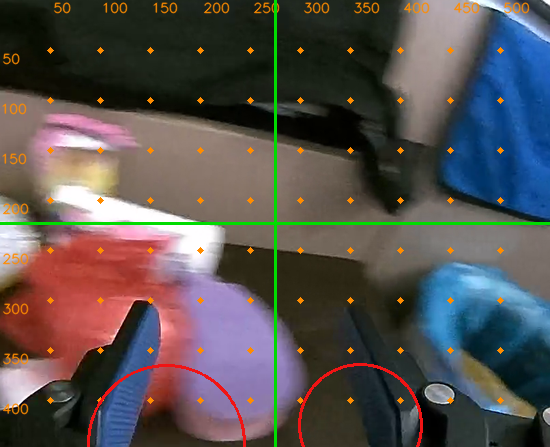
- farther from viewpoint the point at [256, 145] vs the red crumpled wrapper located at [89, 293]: point at [256, 145]
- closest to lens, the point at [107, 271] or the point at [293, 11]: point at [107, 271]
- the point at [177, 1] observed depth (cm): 22.9
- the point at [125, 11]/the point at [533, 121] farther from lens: point at [533, 121]
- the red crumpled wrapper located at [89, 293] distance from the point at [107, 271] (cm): 1.8
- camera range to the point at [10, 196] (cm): 30.0
